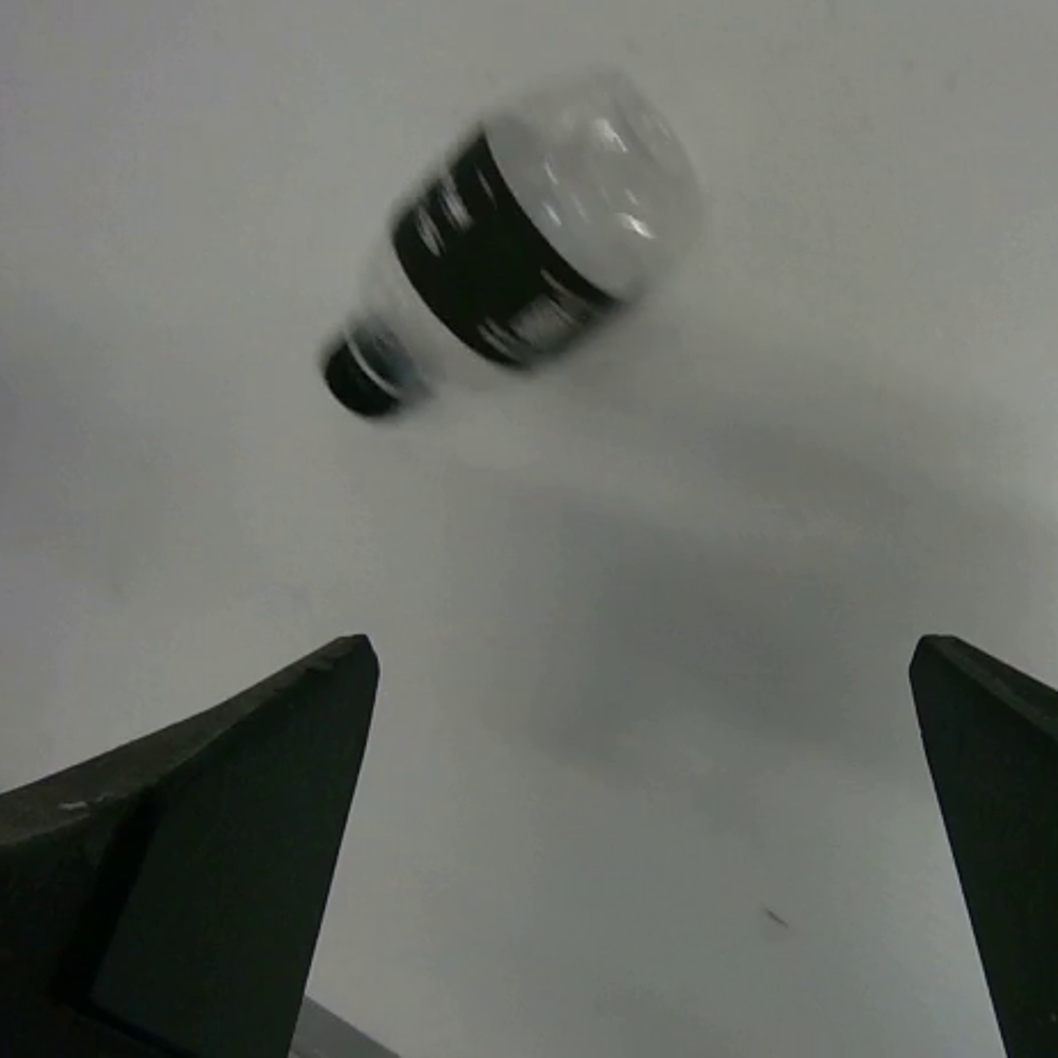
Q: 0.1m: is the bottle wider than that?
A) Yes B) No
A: B) No
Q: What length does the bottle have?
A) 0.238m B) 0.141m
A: B) 0.141m
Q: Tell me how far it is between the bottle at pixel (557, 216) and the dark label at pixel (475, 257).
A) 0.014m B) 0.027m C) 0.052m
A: B) 0.027m
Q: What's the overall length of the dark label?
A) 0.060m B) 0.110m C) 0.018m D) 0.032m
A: A) 0.060m
